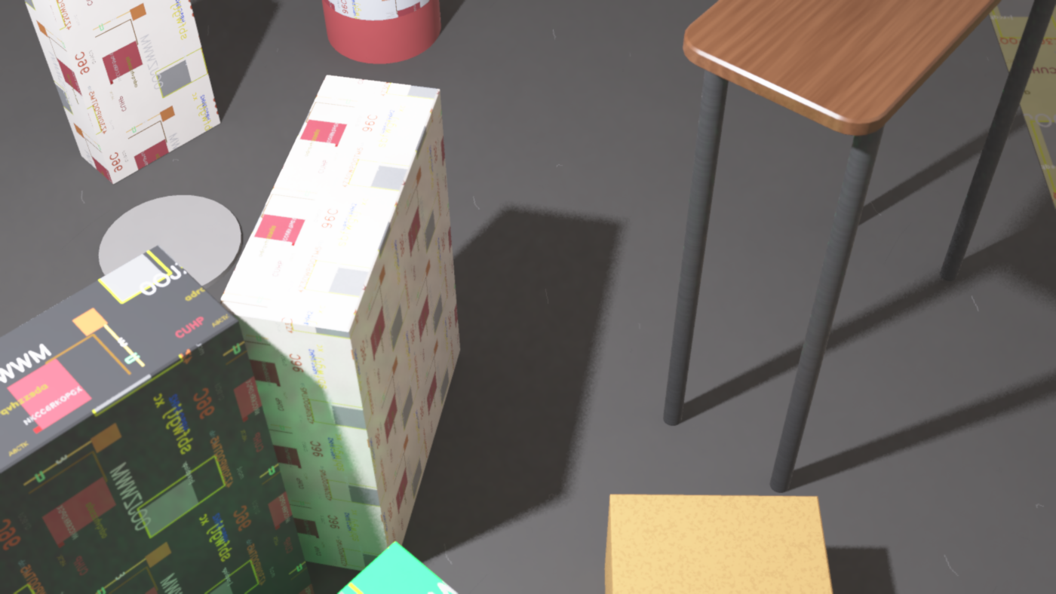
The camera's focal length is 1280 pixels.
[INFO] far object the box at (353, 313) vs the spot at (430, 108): spot at (430, 108)
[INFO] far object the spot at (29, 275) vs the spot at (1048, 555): spot at (29, 275)
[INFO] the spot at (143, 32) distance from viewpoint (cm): 82.6
